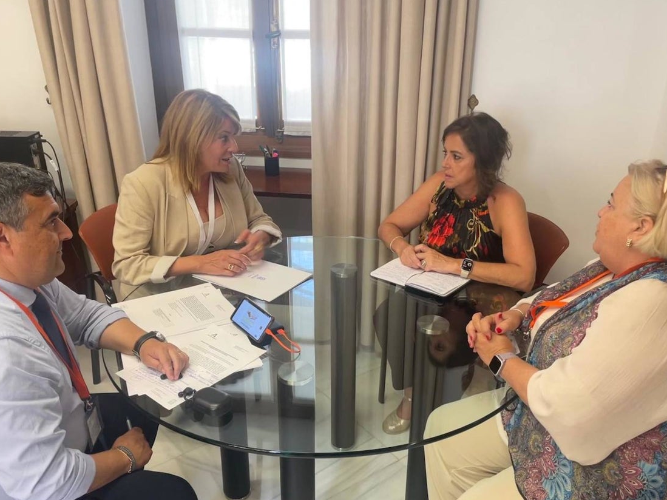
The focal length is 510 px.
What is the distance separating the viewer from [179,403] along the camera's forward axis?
1173 millimetres

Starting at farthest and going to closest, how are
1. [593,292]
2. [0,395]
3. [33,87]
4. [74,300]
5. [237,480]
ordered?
[33,87] → [237,480] → [74,300] → [593,292] → [0,395]

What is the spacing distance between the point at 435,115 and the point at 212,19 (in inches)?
53.3

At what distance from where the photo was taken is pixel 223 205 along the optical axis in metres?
2.03

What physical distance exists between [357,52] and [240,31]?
87cm

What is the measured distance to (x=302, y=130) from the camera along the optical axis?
2.87 m

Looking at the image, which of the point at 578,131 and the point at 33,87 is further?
the point at 33,87

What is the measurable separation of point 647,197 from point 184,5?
2.47 m

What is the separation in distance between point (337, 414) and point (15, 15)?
250cm

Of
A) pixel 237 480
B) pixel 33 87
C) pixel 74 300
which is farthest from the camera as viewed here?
pixel 33 87

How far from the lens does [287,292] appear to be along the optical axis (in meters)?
1.73

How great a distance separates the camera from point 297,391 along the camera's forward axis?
1320 mm

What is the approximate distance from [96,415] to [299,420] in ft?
1.82

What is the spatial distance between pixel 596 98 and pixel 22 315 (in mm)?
2123

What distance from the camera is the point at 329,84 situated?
7.47 feet

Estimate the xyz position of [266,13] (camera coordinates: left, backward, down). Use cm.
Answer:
(35, -268, -123)

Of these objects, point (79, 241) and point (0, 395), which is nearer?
point (0, 395)

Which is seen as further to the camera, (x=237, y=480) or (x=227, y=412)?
(x=237, y=480)

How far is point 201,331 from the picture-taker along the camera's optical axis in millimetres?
1425

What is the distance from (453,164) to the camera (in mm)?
1896

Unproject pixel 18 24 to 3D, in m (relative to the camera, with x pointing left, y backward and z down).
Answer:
(1.53, -2.51, -1.10)

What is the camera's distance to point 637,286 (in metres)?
1.02

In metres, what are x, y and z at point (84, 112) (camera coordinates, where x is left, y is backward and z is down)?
(1.18, -2.44, -0.65)
